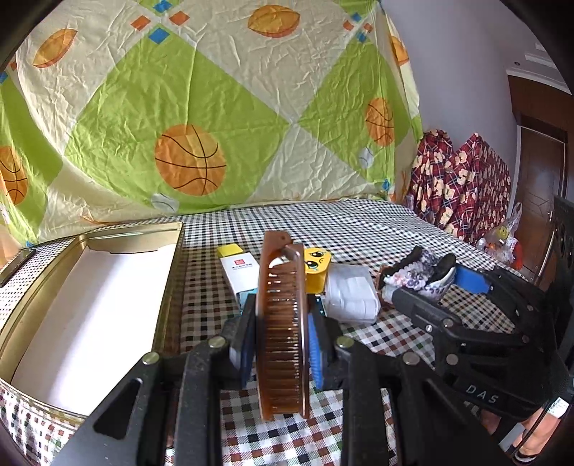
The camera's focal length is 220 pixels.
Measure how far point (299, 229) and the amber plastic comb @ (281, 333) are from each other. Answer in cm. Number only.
32.9
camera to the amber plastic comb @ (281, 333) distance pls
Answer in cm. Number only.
9.8
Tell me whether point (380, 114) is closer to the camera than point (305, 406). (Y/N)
N
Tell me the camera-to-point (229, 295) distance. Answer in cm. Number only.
23.6
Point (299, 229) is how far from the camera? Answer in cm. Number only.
41.7
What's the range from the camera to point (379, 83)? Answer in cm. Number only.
48.9
